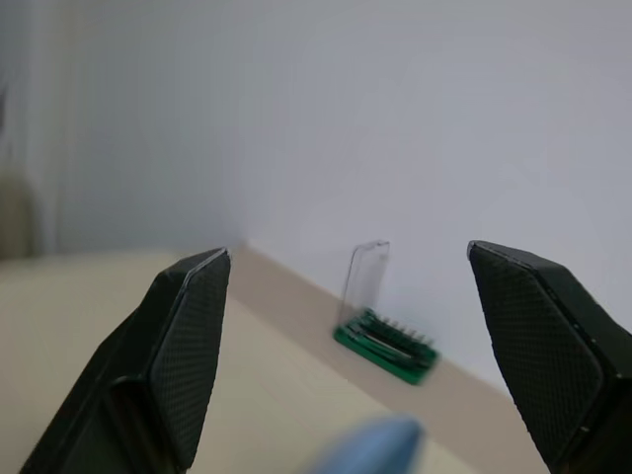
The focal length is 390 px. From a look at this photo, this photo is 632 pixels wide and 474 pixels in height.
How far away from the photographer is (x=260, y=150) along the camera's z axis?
840mm

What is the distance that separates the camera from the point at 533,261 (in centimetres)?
7.9

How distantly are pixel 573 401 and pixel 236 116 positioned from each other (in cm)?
87.5

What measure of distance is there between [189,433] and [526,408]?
0.065 metres

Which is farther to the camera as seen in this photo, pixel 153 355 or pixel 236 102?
pixel 236 102

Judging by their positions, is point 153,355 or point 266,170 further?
point 266,170

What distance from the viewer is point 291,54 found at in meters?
0.783

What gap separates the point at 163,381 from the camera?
0.061 m

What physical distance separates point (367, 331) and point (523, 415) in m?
0.571

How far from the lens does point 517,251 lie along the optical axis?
0.283 ft

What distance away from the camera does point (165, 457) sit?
0.213 feet

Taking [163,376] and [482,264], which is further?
[482,264]

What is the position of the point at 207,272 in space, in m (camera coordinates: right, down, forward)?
(-0.022, 0.007, 0.082)

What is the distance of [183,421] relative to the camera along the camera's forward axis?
67mm

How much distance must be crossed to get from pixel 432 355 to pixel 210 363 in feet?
1.906

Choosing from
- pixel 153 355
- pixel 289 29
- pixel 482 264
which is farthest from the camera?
pixel 289 29

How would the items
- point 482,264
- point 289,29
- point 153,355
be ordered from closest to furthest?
1. point 153,355
2. point 482,264
3. point 289,29

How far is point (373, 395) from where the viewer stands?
19.97 inches

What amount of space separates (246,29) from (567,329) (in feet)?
2.953

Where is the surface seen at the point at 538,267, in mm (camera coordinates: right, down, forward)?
(44, 6, 76)

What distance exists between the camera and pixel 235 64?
844mm

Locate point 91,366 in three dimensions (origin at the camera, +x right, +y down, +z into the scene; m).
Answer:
(-0.033, 0.020, 0.058)

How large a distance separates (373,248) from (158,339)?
63.7cm
